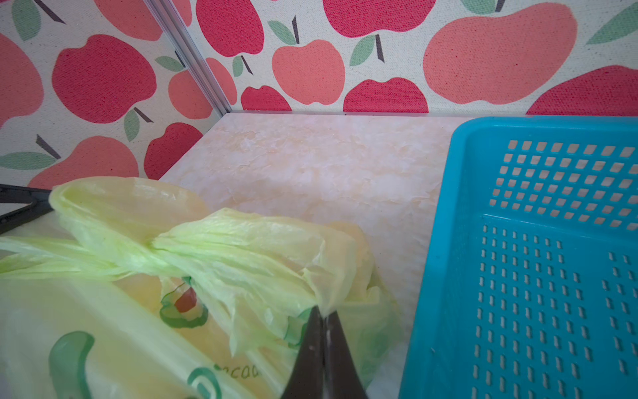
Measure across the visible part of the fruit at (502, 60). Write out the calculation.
True span: about 12.8 cm
Endpoints: (494, 17), (510, 102)
Apparent span = sqrt((510 - 494)^2 + (102 - 17)^2) = 86 px
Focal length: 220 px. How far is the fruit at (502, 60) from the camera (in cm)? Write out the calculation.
Depth = focal length * true span / apparent span = 220 * 12.8 / 86 = 32.7 cm
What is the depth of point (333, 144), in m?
0.43
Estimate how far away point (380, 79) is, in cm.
44.4
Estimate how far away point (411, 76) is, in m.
0.42
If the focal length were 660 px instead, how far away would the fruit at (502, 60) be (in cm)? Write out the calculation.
Depth = focal length * true span / apparent span = 660 * 12.8 / 86 = 98.2 cm
